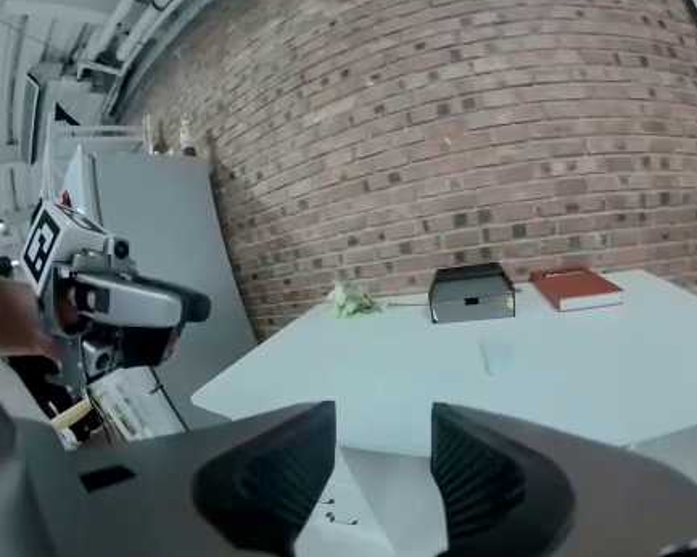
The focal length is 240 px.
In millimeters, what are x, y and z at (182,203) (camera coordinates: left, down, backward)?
(678, -301, -902)

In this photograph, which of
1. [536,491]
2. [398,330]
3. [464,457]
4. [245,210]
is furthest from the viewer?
[245,210]

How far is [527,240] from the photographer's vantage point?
622mm

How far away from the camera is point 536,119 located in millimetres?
513

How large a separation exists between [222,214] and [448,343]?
1.146m

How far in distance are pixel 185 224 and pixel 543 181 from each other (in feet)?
4.194

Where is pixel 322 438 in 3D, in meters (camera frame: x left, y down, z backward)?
(0.012, 0.061, -0.084)

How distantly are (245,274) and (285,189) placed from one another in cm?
47.3

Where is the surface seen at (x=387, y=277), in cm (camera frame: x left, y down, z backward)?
(-13.7, -0.3, -86.1)

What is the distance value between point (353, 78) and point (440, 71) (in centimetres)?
29.3

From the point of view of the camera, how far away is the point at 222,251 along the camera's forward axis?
42.07 inches

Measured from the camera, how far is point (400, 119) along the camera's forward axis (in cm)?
69.3

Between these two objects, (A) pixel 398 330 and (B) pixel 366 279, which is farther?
(B) pixel 366 279

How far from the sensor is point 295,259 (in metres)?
1.015

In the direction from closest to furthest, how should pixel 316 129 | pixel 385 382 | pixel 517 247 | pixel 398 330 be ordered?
1. pixel 385 382
2. pixel 398 330
3. pixel 517 247
4. pixel 316 129

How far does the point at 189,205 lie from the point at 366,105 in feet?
2.586

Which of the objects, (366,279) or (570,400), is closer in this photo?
(570,400)

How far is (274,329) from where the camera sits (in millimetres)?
1187

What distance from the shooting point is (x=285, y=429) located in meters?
0.068

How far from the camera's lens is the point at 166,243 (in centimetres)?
83.4

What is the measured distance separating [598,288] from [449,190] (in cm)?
50.0

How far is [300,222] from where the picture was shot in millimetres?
956
